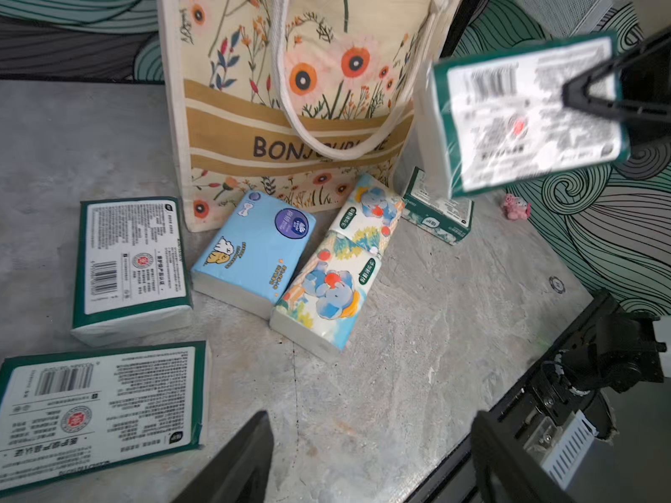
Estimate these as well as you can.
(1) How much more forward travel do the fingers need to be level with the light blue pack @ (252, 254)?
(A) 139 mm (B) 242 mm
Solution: B
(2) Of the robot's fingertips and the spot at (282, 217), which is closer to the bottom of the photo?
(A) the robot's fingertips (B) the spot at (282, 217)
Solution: A
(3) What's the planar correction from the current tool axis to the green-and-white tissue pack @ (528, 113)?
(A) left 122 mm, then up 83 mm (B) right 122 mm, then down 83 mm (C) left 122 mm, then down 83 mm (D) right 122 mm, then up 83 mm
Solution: D
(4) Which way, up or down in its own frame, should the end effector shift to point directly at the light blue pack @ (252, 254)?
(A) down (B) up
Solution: A
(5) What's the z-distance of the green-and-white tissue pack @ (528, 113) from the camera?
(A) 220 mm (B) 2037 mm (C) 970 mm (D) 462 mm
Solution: A
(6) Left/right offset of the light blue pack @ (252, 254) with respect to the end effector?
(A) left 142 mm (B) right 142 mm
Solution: A
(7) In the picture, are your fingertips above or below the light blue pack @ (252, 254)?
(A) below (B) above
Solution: A
